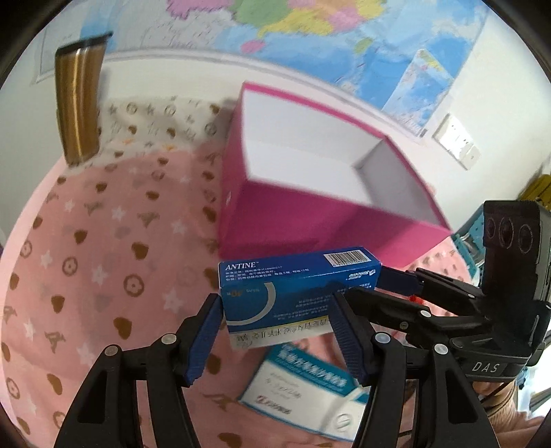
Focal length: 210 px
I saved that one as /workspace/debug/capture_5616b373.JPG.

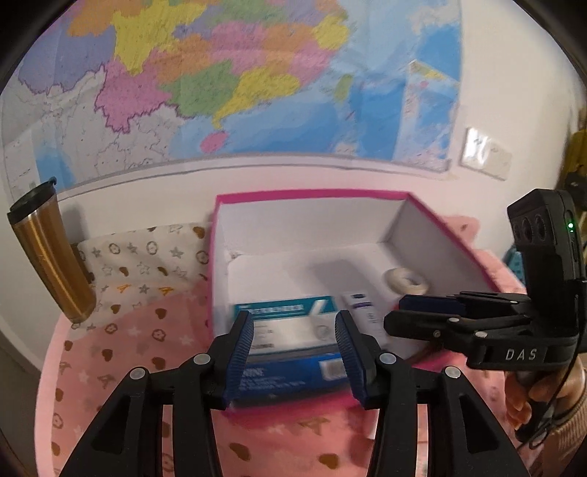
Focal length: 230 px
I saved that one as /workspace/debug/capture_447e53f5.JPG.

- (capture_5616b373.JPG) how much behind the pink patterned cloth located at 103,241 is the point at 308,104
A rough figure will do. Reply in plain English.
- The depth of the point at 308,104 minus the depth of the pink patterned cloth located at 103,241 comes out to 0.13 m.
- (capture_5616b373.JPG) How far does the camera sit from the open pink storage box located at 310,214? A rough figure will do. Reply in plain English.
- The open pink storage box located at 310,214 sits 0.16 m from the camera.
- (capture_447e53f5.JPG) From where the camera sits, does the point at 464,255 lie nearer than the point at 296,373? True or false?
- False.
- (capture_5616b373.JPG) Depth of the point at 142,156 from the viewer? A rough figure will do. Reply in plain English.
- Seen from the camera, the point at 142,156 lies at a depth of 0.25 m.
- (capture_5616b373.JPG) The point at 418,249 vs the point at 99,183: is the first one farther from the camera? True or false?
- True.
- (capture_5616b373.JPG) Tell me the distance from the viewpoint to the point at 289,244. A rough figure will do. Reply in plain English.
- The estimated depth of the point at 289,244 from the camera is 0.19 m.
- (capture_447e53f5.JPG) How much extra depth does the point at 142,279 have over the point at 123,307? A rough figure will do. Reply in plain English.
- Relative to the point at 123,307, the point at 142,279 is further back by 0.04 m.
